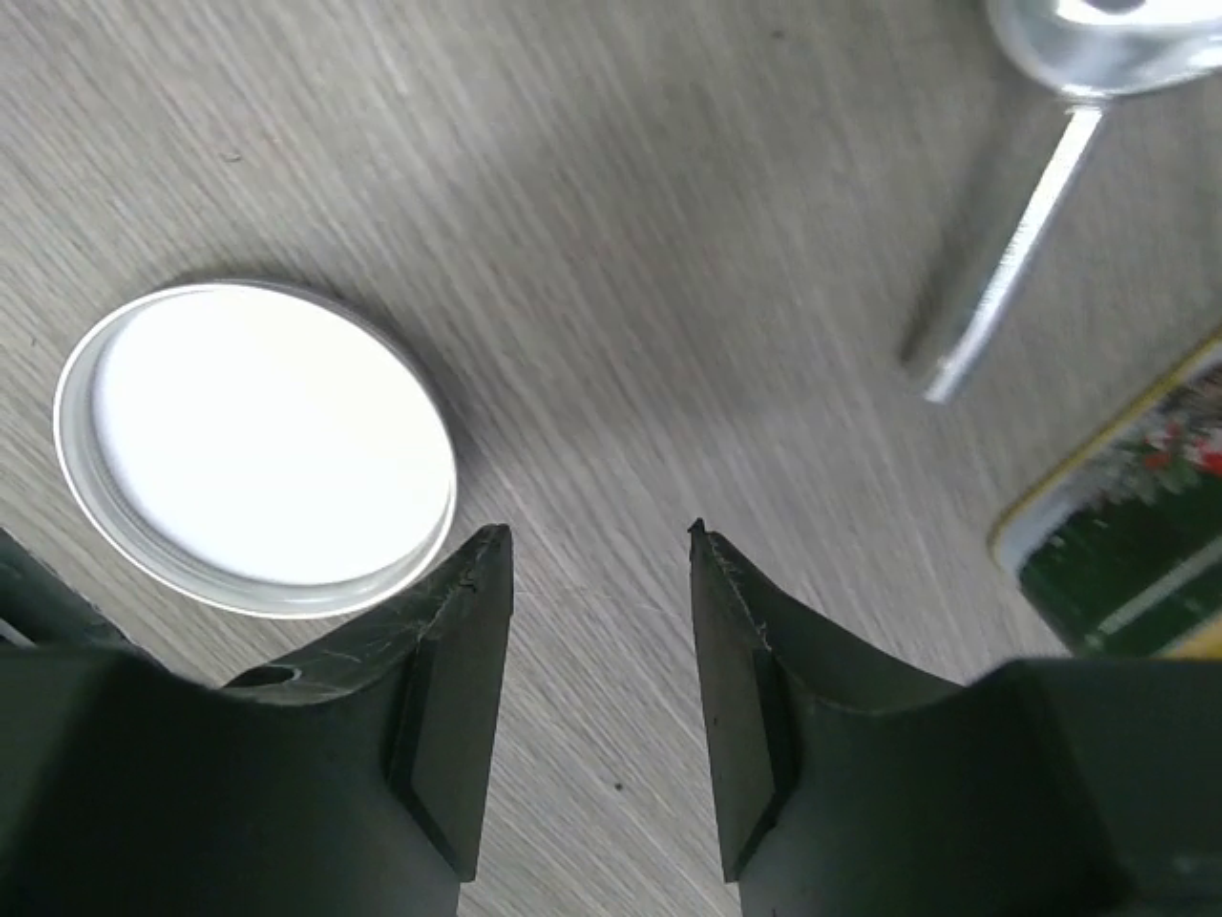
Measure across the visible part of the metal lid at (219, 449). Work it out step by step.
True size ≈ 8.5 cm
Endpoints: (58, 449), (451, 449)
Apparent size = 451 - 58 = 393 px
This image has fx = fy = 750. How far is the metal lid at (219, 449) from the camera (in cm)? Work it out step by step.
Depth = focal length · true size / apparent size = 750 · 8.5 / 393 = 16.2 cm
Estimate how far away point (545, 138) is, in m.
0.145
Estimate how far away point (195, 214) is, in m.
0.148
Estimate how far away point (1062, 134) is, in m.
0.150
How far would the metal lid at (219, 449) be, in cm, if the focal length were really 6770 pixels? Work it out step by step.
Depth = focal length · true size / apparent size = 6770 · 8.5 / 393 = 146.4 cm
